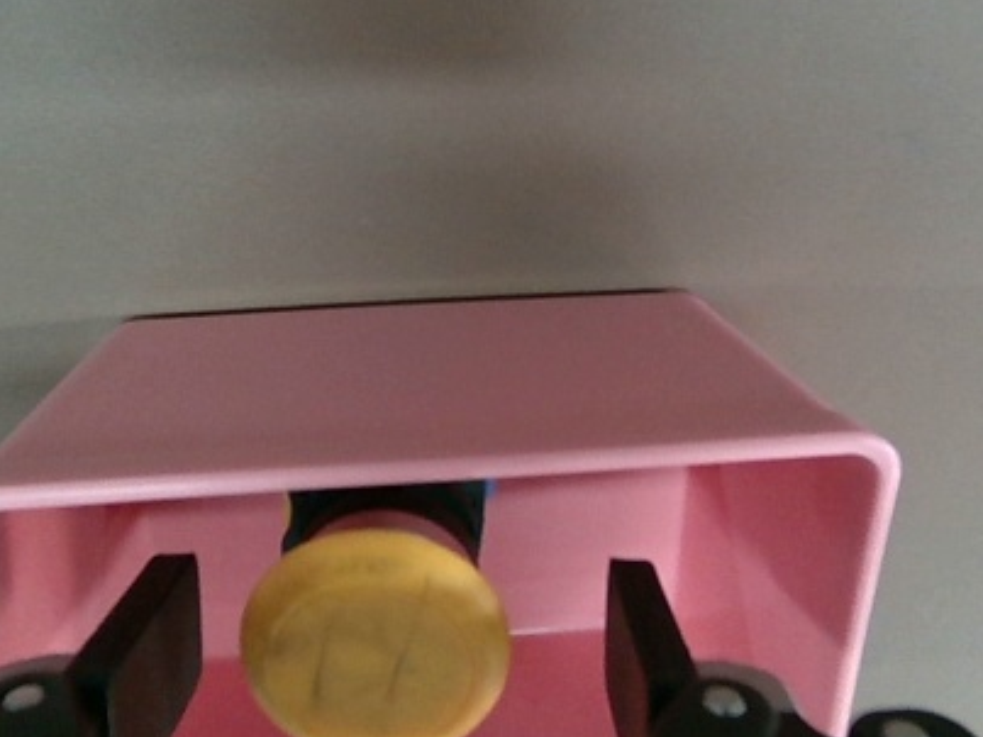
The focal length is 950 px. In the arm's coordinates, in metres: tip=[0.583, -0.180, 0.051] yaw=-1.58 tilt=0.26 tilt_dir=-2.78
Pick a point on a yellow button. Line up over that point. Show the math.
Yellow button: pixel (374, 652)
Spot straight below the gripper: (409, 601)
Error right in the picture ≈ -0.006 m
Error up in the picture ≈ 0.017 m, ignoring height (the point only appears below the landing spot because of the viewpoint)
Picture right, in the arm's axes = (cos(yaw), sin(yaw)) = (cos(-1.58), sin(-1.58)) = (-0.009, -1.000)
Picture up, in the arm's axes = (-sin(yaw), cos(yaw)) = (1.000, -0.009)
Move = error right × picture right + error up × picture up = -0.006 × (-0.009, -1.000) + 0.017 × (1.000, -0.009) = (0.017, 0.006) m
Goal = tip + move = (0.583, -0.180) + (0.017, 0.006) = (0.600, -0.174) m
Length of the move = √(0.017² + 0.006²) = 0.018 m
Lined up already (within 0.02 m)? 0.018 < 0.02, so yes
